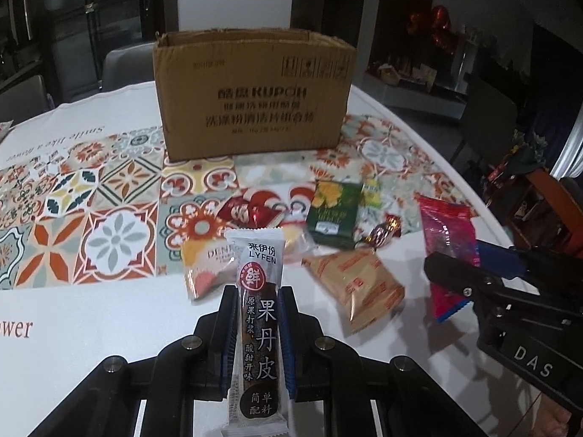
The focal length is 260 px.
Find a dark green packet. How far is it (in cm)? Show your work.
Pixel: (332, 214)
Opposite edges: (309, 210), (357, 216)
Size in pixels = sqrt((357 - 309)^2 + (216 - 210)^2) = 48 px
Physical size: about 4.7 cm
Depth = focal length * physical size / size in pixels = 260 * 4.7 / 48 = 25.5 cm
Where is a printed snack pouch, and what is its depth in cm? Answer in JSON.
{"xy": [257, 386], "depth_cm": 9.1}
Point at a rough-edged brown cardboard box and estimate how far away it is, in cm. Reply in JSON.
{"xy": [233, 91], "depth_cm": 26.0}
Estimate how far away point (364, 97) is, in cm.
53.1
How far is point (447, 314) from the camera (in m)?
0.129
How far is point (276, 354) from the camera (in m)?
0.098
